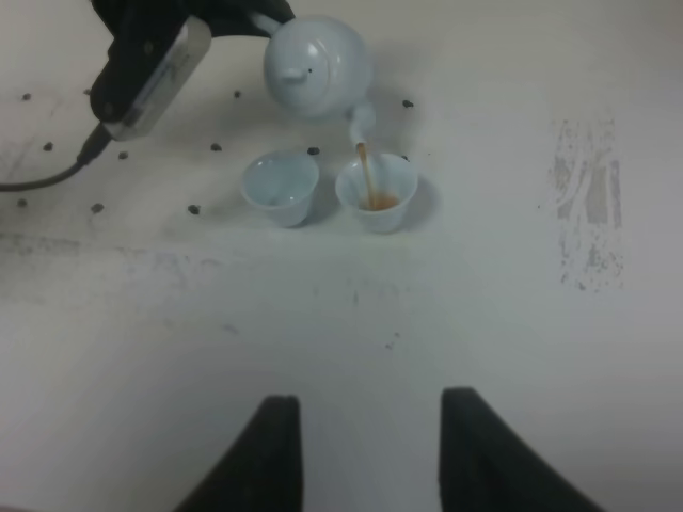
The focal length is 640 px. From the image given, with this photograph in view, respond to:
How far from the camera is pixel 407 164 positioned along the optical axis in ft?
1.50

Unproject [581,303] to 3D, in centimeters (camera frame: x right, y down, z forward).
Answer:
(15.4, 2.8, 41.3)

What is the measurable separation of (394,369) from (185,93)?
363 mm

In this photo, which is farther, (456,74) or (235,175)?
(456,74)

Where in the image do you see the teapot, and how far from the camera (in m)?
[317,66], 0.394 m

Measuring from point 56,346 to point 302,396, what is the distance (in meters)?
0.18

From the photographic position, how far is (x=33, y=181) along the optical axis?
22.39 inches

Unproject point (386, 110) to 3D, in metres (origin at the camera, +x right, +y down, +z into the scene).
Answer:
(0.041, -0.131, 0.561)

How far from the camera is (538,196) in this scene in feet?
1.56

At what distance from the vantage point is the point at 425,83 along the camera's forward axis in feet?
1.89

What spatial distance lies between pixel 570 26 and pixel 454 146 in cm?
18.8

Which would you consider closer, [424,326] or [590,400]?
[590,400]

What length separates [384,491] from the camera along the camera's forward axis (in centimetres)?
35.6

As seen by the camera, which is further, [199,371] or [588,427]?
[199,371]

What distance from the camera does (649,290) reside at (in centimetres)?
41.2

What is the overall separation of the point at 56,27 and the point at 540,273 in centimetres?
60.4

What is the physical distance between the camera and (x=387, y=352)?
0.41 m

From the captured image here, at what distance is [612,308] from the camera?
408 mm
